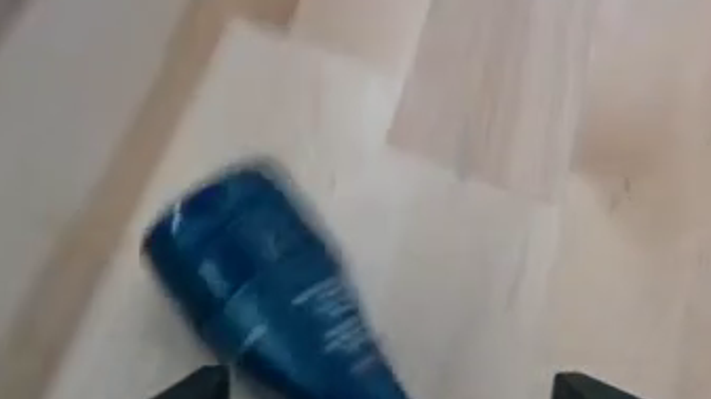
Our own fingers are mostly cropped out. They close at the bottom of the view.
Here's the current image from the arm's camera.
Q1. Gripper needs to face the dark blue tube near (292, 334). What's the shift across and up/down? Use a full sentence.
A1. The lateral and vertical move bringing the gripper in line with the dark blue tube near (292, 334) is 1.6 cm to the left and 0.9 cm up.

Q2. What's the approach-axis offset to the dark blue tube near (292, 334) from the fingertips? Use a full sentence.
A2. Moving straight along its axis, the tool tip reaches the level of the dark blue tube near (292, 334) after 0.5 cm.

